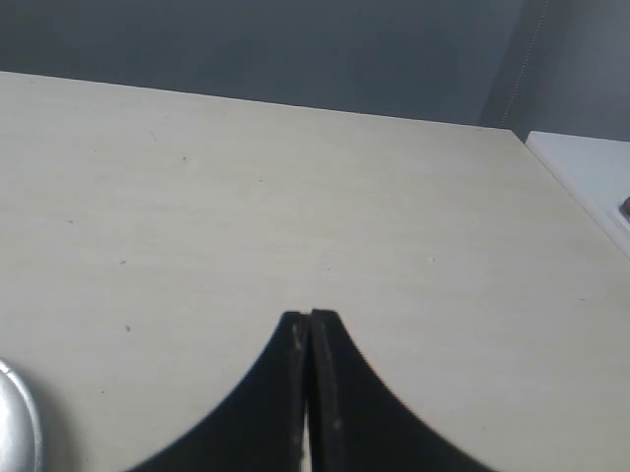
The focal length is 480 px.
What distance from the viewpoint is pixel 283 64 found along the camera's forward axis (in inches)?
36.83

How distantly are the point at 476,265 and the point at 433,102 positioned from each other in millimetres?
631

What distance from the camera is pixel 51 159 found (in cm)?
47.7

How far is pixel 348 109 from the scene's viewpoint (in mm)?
996

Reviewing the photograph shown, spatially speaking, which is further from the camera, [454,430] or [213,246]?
[213,246]

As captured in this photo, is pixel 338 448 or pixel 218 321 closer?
pixel 338 448

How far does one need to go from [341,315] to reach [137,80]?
75.5 cm

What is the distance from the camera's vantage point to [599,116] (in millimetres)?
991

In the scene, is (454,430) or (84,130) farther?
(84,130)

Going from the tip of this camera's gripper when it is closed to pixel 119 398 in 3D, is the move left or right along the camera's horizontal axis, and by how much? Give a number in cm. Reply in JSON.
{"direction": "left", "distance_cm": 11.3}

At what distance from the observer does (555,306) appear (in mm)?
408

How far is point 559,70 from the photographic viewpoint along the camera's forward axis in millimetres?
948

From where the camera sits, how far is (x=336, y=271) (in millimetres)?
404

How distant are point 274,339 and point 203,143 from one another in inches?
18.82

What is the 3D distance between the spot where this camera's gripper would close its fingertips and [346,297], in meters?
0.264

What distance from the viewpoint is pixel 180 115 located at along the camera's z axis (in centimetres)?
59.9

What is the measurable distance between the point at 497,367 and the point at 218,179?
0.307m

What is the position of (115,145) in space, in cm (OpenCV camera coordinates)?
(-21.0, -7.6, 51.7)

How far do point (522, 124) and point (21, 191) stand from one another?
928 mm

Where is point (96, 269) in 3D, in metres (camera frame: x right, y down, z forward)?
(-0.162, 0.040, 0.366)

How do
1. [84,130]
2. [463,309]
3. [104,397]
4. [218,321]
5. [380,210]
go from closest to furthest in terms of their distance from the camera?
[104,397]
[218,321]
[463,309]
[380,210]
[84,130]

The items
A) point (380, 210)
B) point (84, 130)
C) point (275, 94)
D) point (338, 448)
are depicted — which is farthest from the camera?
point (275, 94)

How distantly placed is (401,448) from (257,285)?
31.8cm

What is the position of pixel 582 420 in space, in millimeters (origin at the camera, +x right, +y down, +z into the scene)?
(175, 134, 320)

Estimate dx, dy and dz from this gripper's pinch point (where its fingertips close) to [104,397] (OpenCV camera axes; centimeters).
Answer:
(-12.1, 7.4, 16.4)

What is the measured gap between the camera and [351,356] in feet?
0.303

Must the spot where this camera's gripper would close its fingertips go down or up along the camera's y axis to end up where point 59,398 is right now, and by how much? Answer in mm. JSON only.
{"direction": "down", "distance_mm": 72}
